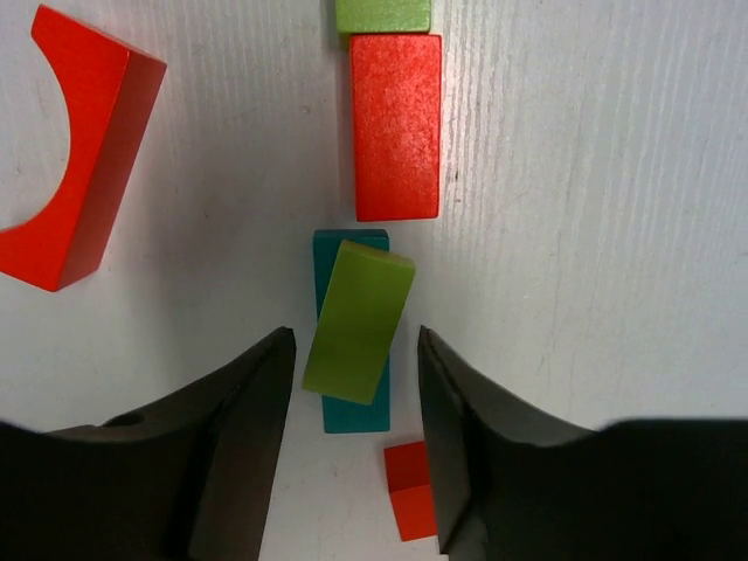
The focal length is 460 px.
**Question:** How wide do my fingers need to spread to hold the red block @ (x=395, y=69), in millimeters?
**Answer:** approximately 24 millimeters

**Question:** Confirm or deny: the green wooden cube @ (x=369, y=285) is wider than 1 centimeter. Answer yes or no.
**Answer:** yes

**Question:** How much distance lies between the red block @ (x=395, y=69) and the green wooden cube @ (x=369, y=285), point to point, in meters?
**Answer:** approximately 0.06 meters

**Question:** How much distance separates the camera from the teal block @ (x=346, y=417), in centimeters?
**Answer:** approximately 17 centimeters

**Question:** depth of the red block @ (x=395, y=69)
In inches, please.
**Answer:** approximately 5 inches

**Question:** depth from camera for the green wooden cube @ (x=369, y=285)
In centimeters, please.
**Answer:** approximately 14 centimeters

